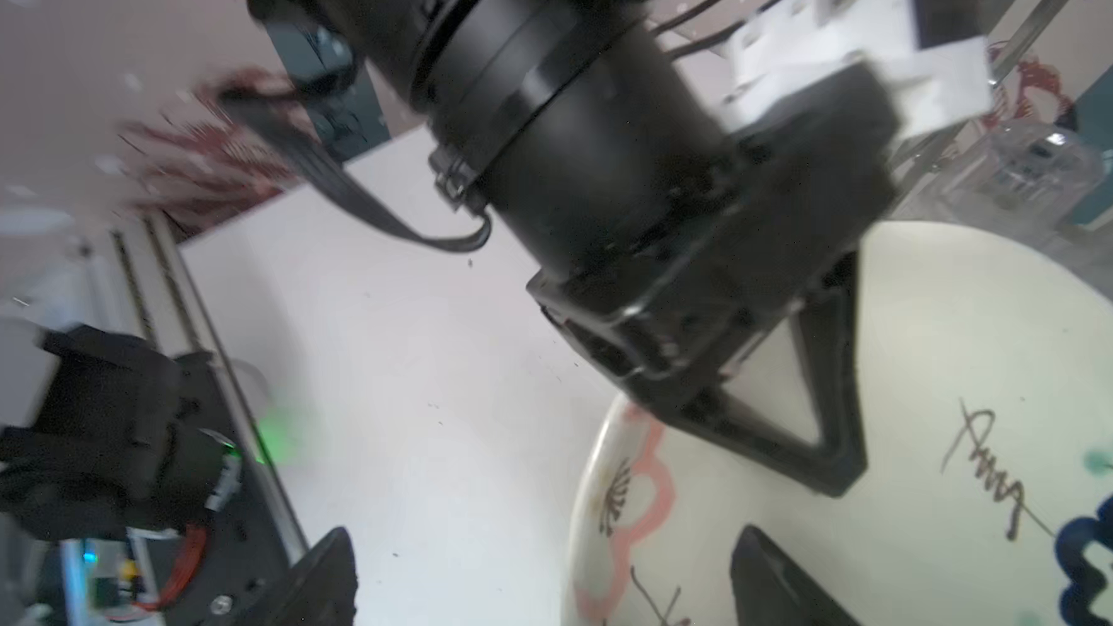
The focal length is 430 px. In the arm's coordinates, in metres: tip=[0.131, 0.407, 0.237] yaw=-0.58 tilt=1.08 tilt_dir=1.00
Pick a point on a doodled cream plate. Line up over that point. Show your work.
Doodled cream plate: pixel (984, 548)
Where the gripper would land: (550, 596)
Error right in the picture: about 0.135 m
Error up in the picture: about 0.004 m
Picture right, in the arm's axes = (cos(yaw), sin(yaw)) = (cos(-0.58), sin(-0.58)) = (0.836, -0.548)
Picture up, in the arm's axes = (-sin(yaw), cos(yaw)) = (0.548, 0.836)
Move = error right * picture right + error up * picture up = 0.135 * (0.836, -0.548) + 0.004 * (0.548, 0.836) = (0.115, -0.071) m
Target = tip + move = (0.131, 0.407) + (0.115, -0.071) = (0.246, 0.336) m
Length of the move = sqrt(0.115^2 + (-0.071)^2) = 0.135 m
Already lined up (within 0.02 m)? 0.135 >= 0.02, so no
